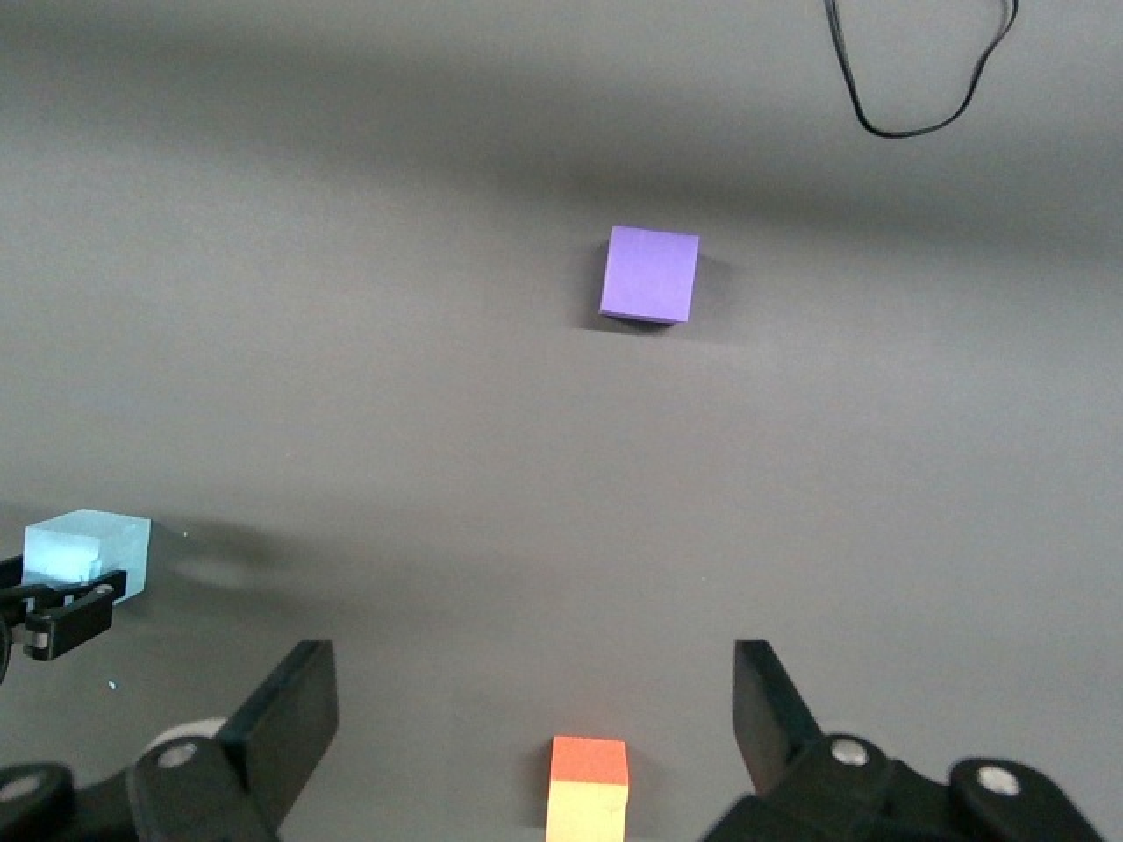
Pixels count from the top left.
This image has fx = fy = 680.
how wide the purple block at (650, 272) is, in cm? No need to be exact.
6
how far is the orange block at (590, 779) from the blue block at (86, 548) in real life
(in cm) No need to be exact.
42
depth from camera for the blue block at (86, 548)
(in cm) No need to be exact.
50
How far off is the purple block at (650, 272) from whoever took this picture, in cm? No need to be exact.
48
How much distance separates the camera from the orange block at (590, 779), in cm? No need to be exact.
52
